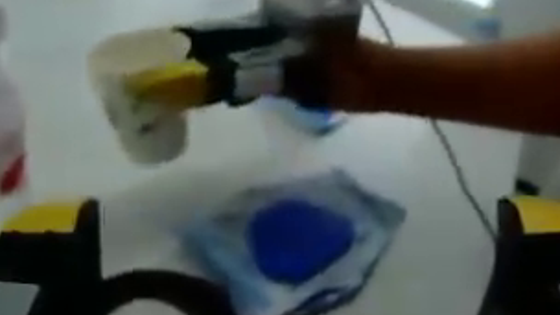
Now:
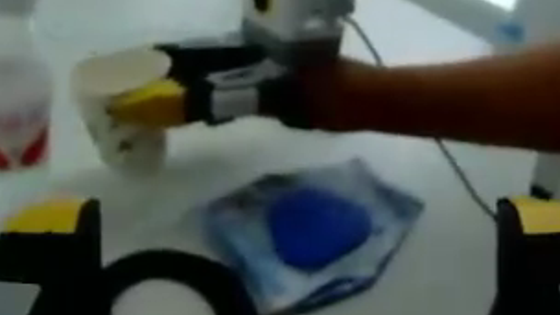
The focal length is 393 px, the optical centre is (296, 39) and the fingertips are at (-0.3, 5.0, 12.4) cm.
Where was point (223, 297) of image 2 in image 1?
out of view
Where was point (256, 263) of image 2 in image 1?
[241, 279]
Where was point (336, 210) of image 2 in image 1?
[318, 221]
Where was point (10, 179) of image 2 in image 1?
out of view
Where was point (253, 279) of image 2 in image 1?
[238, 295]
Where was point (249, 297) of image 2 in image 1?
[235, 313]
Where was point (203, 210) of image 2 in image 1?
[186, 228]
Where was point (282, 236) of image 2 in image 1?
[266, 251]
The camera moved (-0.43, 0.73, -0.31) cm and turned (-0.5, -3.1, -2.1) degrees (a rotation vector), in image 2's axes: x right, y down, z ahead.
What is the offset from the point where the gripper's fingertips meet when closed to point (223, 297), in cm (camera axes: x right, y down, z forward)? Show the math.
Same point in image 1: out of view, so can't triangulate
Depth ~ 21.4 cm
Right of the camera ~ -4.8 cm
Down from the camera ~ 17.0 cm
Offset = (right, down, depth) - fingertips = (-4.8, 17.0, 21.4) - (-0.3, 5.0, 12.4) = (-4.5, 12.0, 9.0) cm
Between the fingers? no
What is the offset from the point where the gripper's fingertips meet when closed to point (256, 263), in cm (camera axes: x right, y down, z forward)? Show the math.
Same point in image 1: (241, 279)
Lens distortion: too large to triangulate
Depth ~ 24.5 cm
Right of the camera ~ -2.8 cm
Down from the camera ~ 15.9 cm
Offset = (right, down, depth) - fingertips = (-2.8, 15.9, 24.5) - (-0.3, 5.0, 12.4) = (-2.5, 10.9, 12.1) cm
Between the fingers? no
